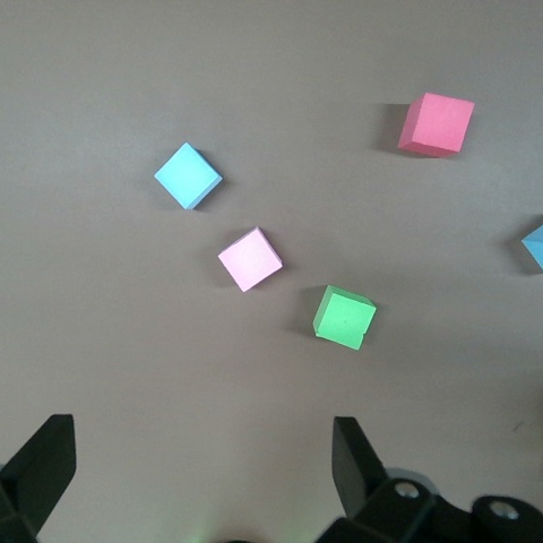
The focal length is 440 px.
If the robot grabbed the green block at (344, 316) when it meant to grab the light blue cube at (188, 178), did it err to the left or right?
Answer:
Right
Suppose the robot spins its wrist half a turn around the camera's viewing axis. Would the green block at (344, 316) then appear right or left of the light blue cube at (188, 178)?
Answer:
Left
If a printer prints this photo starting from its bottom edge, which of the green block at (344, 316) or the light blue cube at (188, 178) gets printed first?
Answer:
The green block
